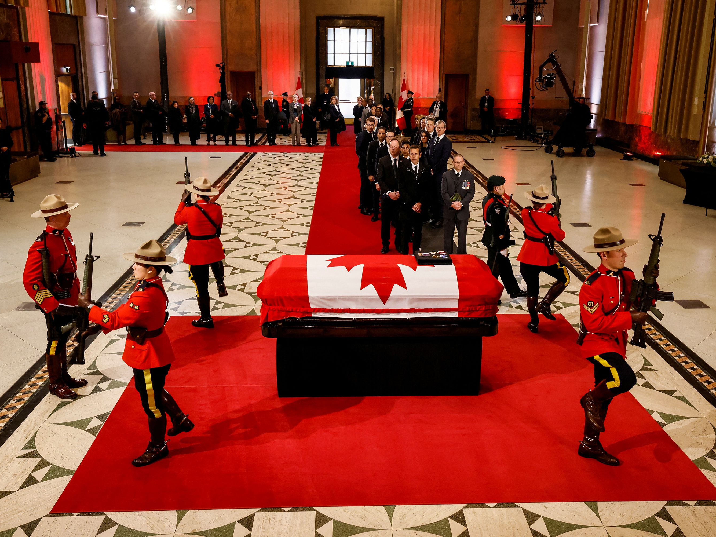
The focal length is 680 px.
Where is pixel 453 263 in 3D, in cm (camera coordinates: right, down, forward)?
(75, -4, 529)

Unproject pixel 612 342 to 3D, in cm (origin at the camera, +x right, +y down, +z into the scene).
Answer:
(160, 46, 422)

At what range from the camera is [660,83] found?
15842mm

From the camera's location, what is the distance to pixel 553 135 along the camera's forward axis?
832 inches

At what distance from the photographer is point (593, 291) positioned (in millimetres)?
4160

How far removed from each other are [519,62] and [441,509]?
20929 mm

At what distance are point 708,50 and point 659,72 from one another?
2155 millimetres

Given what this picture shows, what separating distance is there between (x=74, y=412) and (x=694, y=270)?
7.08m

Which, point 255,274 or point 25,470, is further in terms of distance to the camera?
point 255,274

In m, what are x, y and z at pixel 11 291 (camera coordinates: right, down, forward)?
(-3.80, 0.26, 7.45)

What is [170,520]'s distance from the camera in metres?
3.86

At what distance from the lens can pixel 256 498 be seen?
4.04 meters

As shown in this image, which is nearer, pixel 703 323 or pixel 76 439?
pixel 76 439

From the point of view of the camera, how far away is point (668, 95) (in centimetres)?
1551

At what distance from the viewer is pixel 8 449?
4.57m

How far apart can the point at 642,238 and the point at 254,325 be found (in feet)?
19.8

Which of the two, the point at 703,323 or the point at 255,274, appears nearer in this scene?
the point at 703,323

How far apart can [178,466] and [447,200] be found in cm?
456

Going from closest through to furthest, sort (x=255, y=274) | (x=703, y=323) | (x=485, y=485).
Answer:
(x=485, y=485), (x=703, y=323), (x=255, y=274)

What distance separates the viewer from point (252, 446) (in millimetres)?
4569

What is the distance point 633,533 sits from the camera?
148 inches

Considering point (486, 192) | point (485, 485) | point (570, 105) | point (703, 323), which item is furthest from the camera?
point (570, 105)

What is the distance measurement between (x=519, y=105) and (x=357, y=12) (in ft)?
21.1
